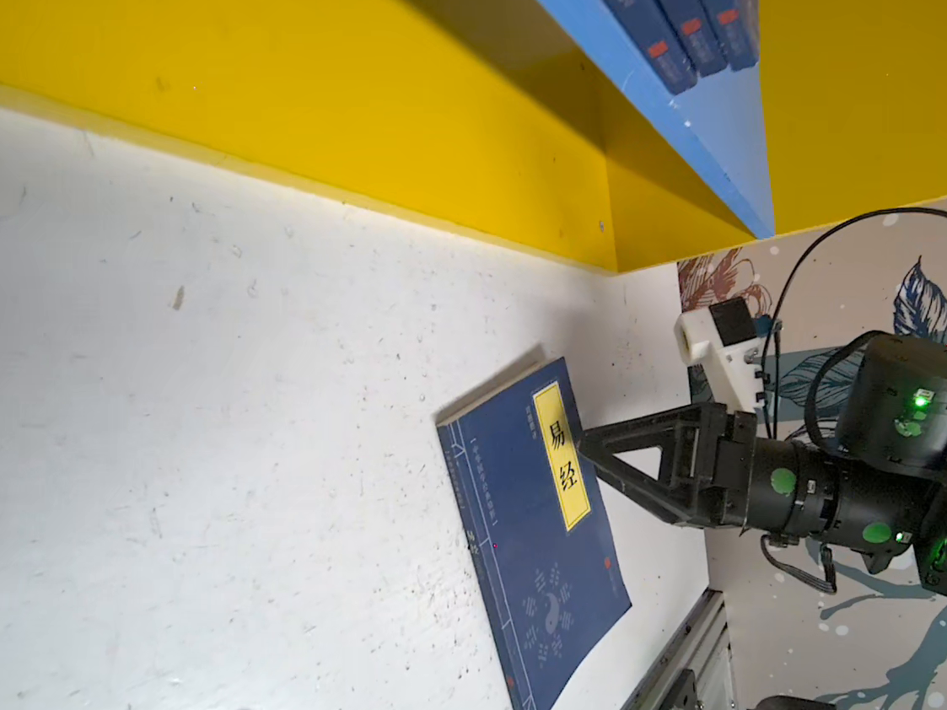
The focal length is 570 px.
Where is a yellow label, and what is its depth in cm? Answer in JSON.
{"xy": [546, 400], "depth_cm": 38.4}
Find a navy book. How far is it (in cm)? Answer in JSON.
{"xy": [518, 471], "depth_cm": 34.8}
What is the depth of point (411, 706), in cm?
26.7
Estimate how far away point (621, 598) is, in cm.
46.3
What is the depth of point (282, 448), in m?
0.220
